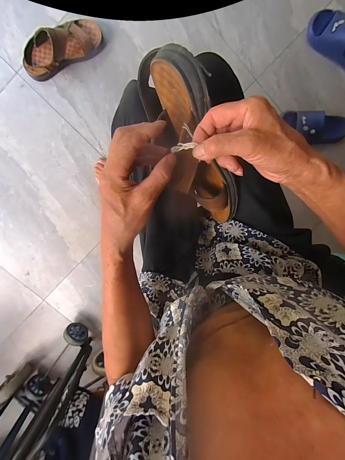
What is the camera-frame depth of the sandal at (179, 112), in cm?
34.5
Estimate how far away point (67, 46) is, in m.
0.670
